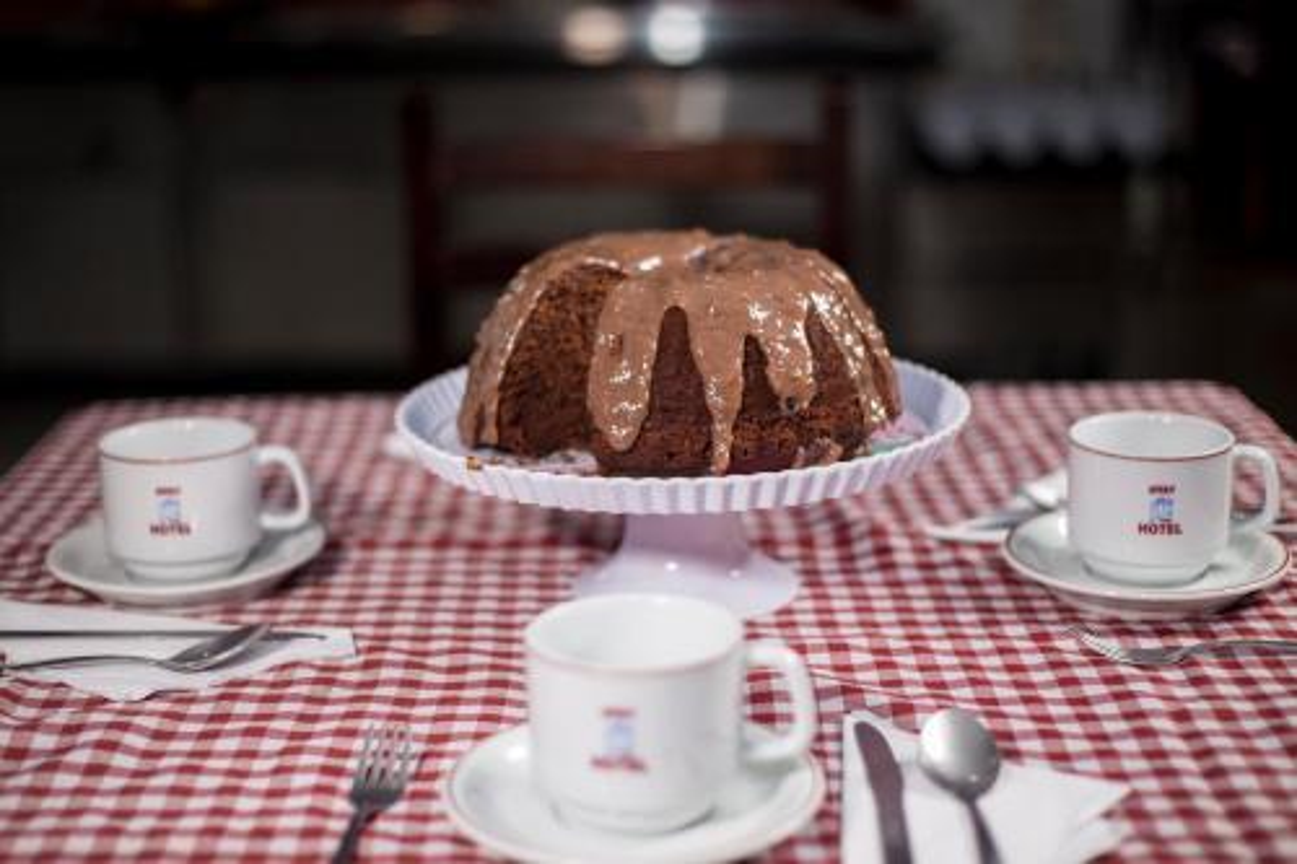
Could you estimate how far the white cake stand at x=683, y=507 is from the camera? About 1.434 m.
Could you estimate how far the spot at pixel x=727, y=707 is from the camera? About 1.201 m.
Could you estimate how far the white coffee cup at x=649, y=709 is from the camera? About 1.182 m.
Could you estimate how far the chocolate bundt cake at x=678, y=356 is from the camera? About 1.483 m.
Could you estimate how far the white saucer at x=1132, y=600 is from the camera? About 1.445 m.
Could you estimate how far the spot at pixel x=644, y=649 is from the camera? About 1.235 m.
